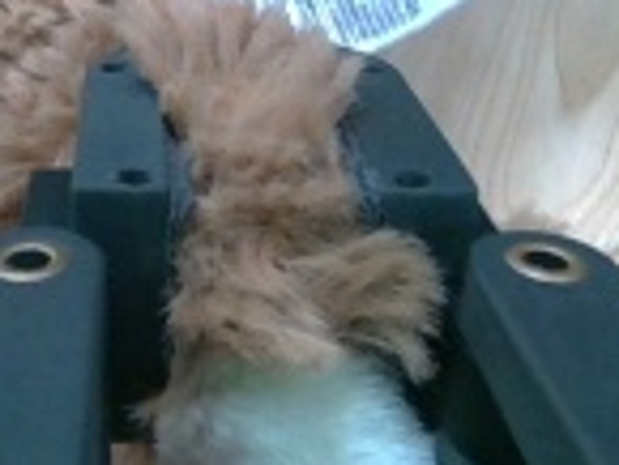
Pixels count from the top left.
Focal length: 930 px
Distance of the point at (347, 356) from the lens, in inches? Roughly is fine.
3 in
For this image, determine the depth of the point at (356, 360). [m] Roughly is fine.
0.09 m
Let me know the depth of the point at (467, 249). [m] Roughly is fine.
0.09 m
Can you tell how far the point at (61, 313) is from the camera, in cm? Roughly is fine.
7 cm
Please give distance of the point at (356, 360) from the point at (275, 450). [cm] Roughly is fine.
1 cm
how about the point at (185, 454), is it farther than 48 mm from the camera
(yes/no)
yes
